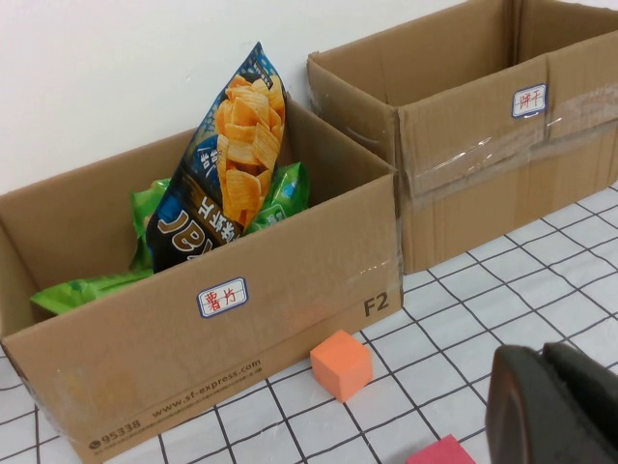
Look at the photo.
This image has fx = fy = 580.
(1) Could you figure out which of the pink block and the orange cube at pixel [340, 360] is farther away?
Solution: The orange cube.
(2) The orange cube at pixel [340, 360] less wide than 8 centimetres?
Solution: Yep.
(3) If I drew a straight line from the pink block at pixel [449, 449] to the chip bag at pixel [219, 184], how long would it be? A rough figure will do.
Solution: About 26 centimetres.
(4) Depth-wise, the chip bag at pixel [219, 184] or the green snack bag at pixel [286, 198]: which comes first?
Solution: The chip bag.
